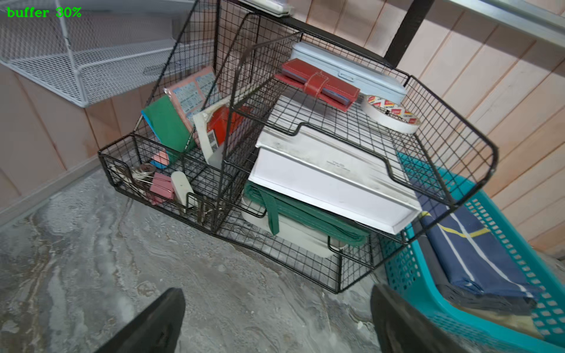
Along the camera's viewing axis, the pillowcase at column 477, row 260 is 0.30 meters out.
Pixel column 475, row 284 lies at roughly 0.27 meters from the camera.
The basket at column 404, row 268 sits 0.30 meters from the camera.
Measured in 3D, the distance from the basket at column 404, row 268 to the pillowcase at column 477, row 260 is 0.11 meters.
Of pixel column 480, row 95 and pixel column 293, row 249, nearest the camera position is pixel column 293, row 249.
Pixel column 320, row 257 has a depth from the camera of 0.33 meters.
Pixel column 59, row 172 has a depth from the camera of 0.36 meters.
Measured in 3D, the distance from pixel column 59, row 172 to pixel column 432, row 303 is 0.62 meters.
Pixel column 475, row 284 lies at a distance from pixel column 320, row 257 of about 0.21 meters.
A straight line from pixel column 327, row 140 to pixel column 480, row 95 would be 0.47 meters long.
